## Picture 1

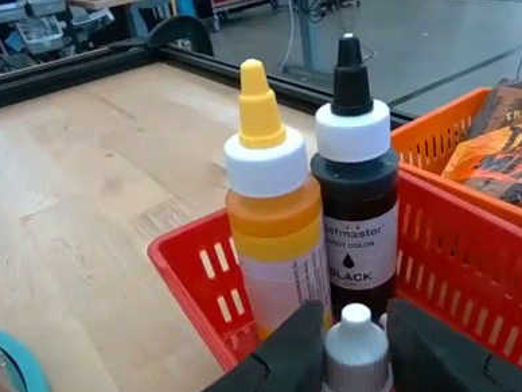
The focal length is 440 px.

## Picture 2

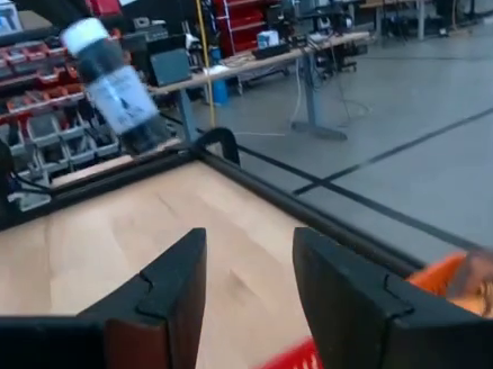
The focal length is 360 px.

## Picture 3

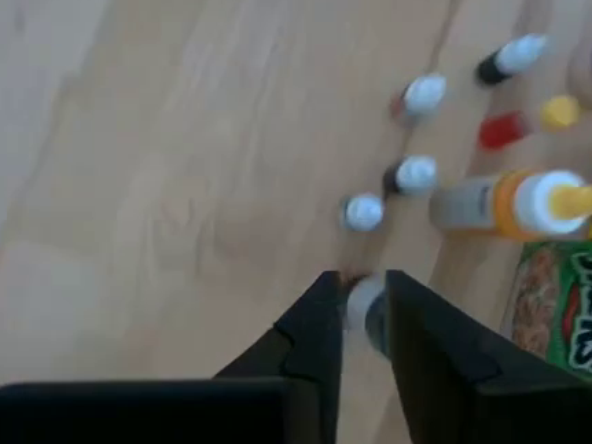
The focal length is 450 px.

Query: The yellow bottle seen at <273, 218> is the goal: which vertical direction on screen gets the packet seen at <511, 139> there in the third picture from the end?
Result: down
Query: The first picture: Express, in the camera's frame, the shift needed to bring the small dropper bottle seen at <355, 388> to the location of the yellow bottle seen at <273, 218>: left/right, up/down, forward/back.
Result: 2.2 cm left; 3.9 cm up; 5.0 cm forward
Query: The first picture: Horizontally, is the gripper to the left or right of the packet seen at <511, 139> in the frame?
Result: left
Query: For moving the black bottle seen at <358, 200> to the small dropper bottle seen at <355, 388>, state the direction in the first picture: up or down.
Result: down
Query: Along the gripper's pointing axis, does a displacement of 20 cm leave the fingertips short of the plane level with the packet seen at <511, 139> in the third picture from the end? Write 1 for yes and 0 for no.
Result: 0
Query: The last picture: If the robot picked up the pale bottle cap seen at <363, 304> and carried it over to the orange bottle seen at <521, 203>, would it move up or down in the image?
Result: up
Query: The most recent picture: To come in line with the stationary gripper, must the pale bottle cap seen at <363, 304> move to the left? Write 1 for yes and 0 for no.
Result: 1
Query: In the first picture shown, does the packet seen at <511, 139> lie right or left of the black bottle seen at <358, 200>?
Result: right
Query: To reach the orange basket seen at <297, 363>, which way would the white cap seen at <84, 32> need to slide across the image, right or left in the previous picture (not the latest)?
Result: right
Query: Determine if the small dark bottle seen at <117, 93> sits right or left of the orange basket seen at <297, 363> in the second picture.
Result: left
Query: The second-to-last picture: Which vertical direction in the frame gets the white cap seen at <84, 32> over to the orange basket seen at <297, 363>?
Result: down
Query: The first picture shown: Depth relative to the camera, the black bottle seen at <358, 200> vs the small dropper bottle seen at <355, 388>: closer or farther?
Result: farther
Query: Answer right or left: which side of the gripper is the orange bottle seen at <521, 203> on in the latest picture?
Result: right
